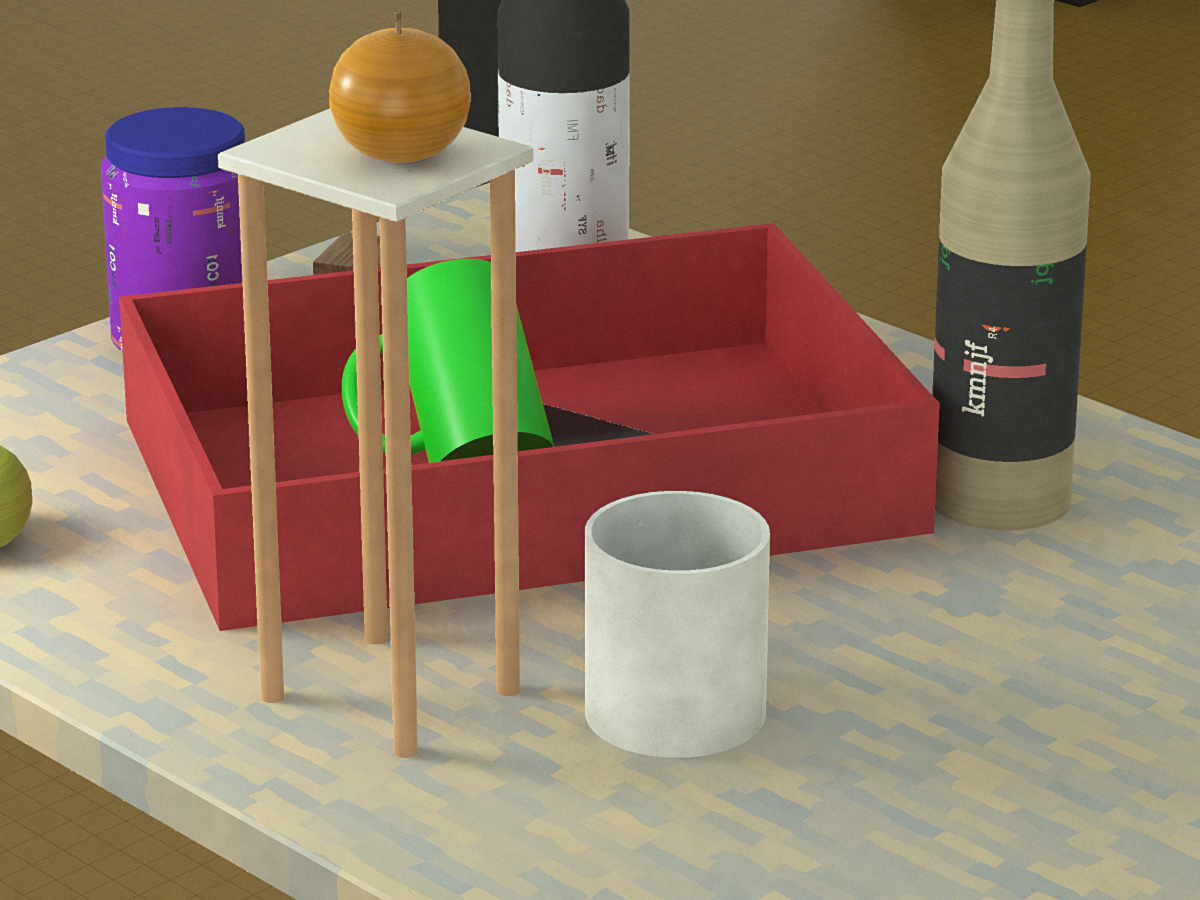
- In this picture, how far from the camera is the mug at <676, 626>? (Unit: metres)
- 1.72 meters
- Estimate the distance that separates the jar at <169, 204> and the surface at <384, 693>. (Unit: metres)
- 0.42 meters
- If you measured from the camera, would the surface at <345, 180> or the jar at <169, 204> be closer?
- the surface at <345, 180>
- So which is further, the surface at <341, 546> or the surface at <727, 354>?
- the surface at <727, 354>
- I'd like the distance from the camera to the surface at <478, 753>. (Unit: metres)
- 1.75 meters
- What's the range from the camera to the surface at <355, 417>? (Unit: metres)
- 1.98 meters
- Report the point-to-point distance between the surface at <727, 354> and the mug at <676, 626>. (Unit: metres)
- 0.47 meters
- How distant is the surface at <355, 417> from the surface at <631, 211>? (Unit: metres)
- 2.38 meters
